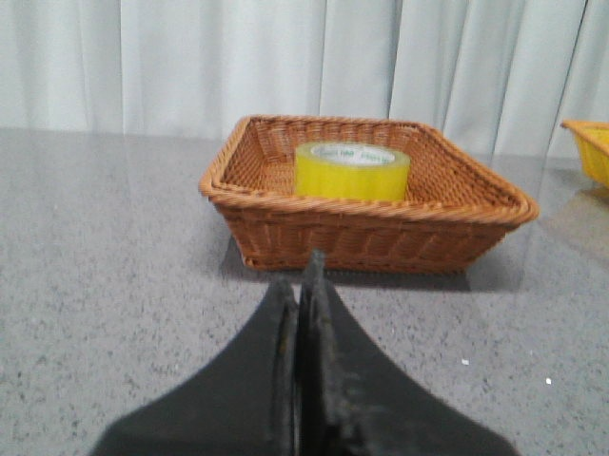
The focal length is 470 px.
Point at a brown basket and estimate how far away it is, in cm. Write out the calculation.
Pixel: (460, 208)
Opposite edges: (201, 191), (529, 197)
Apparent size = √((529 − 201)² + (197 − 191)²) = 328 px
Real size ≈ 23.8 cm
Depth = focal length × real size / apparent size = 470 × 23.8 / 328 = 34.1 cm
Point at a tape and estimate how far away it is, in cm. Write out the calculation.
Pixel: (333, 170)
Opposite edges: (296, 168), (408, 173)
Apparent size = √((408 − 296)² + (173 − 168)²) = 112 px
Real size ≈ 10.3 cm
Depth = focal length × real size / apparent size = 470 × 10.3 / 112 = 43.2 cm
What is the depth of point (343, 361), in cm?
7.5
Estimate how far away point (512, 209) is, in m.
0.320
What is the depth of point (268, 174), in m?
0.572
